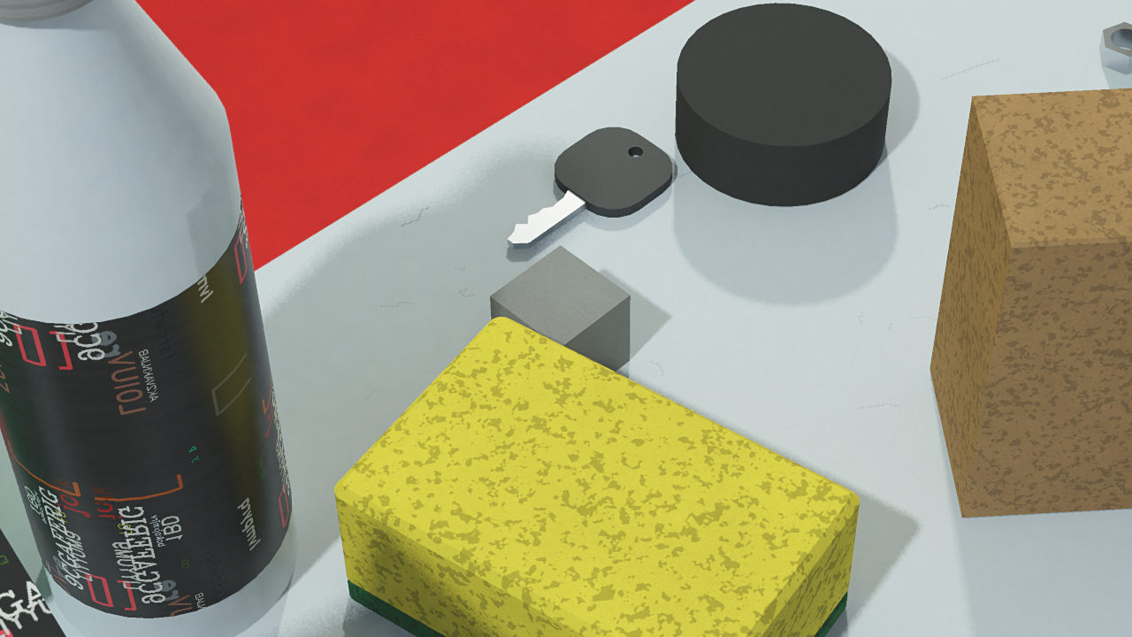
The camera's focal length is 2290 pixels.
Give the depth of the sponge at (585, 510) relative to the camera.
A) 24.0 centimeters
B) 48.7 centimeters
B)
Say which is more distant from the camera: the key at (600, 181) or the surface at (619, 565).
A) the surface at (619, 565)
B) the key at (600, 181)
B)
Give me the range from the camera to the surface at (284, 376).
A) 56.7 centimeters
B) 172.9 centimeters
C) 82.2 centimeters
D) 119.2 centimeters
A)
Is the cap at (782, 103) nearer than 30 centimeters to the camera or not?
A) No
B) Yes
A)
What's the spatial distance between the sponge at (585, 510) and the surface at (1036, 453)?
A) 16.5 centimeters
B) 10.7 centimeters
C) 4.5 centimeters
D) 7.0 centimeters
B)
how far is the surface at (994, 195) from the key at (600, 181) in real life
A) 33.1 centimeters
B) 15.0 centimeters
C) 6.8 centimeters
B)
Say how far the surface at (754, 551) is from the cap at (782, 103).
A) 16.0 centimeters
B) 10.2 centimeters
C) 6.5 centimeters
A)
